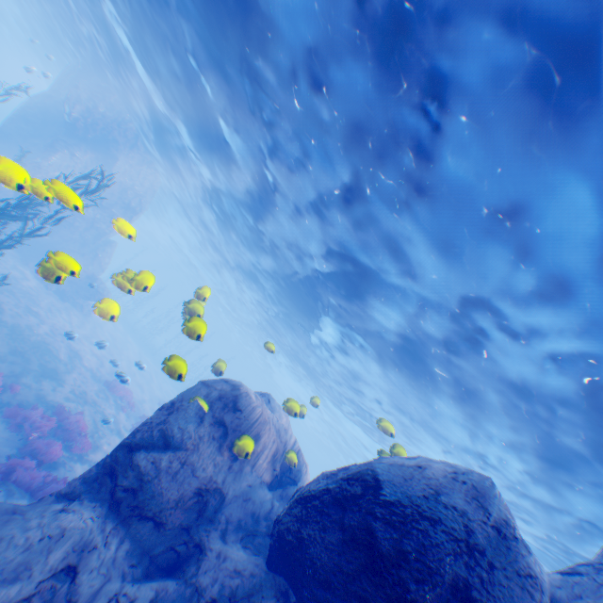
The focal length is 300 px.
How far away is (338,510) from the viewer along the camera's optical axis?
5359 mm

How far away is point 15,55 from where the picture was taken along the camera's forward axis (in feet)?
187

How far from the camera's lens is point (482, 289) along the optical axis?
27.0 feet

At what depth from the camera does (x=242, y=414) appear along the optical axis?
25.9ft

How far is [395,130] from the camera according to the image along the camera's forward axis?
7285 millimetres

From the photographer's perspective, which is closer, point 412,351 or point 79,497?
point 79,497

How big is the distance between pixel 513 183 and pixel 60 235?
3127 cm

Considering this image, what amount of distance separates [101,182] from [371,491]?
1390 centimetres

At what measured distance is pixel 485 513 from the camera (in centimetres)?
471

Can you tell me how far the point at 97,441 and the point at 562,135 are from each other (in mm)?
18786

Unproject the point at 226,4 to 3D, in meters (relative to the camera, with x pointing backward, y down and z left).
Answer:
(-8.90, -8.77, 2.21)

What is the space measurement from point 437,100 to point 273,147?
6882 millimetres

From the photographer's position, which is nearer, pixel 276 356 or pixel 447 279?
pixel 447 279

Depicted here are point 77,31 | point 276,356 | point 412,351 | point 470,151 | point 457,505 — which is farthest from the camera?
point 276,356

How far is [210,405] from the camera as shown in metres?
7.60

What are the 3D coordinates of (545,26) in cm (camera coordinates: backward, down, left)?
(-444, -405, -359)

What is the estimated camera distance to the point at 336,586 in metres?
4.74

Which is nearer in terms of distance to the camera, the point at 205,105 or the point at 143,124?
the point at 205,105

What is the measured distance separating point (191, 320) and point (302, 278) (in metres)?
11.6

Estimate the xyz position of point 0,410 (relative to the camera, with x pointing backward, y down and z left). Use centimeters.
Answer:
(-1143, 413, 1141)

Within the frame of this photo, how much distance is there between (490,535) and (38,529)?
7.59m

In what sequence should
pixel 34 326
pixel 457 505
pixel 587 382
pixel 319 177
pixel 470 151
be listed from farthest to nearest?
pixel 34 326 → pixel 319 177 → pixel 587 382 → pixel 470 151 → pixel 457 505

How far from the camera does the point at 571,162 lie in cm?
516
